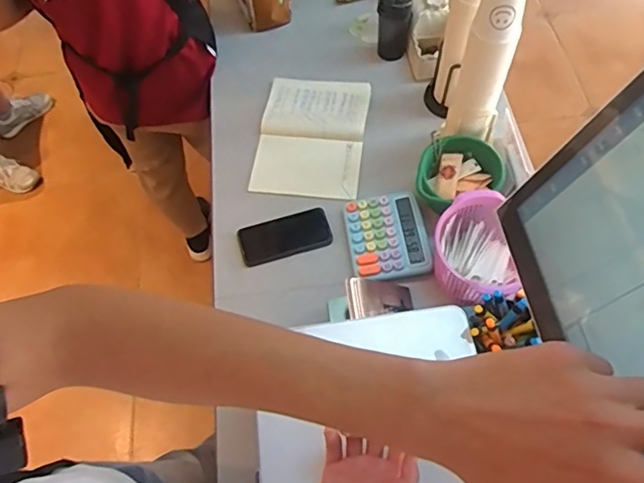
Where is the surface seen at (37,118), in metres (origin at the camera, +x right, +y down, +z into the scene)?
(-1.089, -0.471, 2.060)

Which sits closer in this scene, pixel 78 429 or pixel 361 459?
pixel 361 459

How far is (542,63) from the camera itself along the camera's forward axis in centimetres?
235.8

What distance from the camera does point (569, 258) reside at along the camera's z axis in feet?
1.431

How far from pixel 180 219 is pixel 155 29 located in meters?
0.759

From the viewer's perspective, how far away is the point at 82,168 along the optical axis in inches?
76.81

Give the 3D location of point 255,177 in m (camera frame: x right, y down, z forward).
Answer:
(-0.127, -0.123, 1.031)

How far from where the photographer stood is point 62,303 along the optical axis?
36.8 centimetres

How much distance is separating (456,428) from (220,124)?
89.9 cm

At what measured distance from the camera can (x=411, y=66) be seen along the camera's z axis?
113.5 centimetres

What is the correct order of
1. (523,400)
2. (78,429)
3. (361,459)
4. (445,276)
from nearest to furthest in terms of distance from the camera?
(523,400) → (361,459) → (445,276) → (78,429)

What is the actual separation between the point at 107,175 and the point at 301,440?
1.566 metres

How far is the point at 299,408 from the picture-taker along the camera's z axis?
332 mm

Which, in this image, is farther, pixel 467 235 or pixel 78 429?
pixel 78 429

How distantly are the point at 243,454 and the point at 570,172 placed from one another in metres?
0.606

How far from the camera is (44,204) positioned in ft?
6.295

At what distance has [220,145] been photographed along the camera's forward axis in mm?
1076

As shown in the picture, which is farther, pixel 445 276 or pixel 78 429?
pixel 78 429

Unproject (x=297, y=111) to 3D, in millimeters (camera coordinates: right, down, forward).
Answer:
(-50, -264, 1094)

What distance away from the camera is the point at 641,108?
0.376m

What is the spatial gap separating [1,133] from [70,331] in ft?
6.753

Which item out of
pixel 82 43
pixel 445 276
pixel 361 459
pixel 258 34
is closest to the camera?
pixel 361 459

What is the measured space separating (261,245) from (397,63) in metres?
0.521
